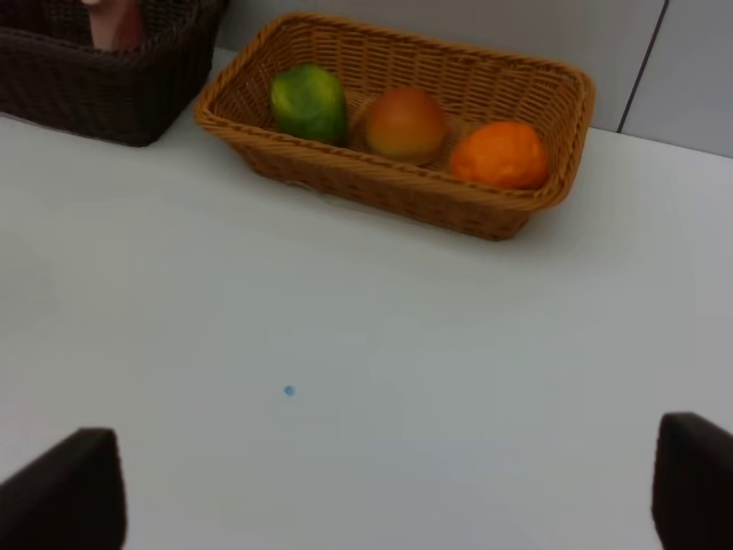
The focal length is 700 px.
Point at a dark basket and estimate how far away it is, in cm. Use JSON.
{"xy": [103, 103], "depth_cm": 54.3}
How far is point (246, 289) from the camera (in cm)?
48.9
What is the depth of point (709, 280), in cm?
52.2
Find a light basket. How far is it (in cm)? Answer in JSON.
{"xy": [379, 185], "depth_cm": 51.5}
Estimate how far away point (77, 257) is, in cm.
49.9
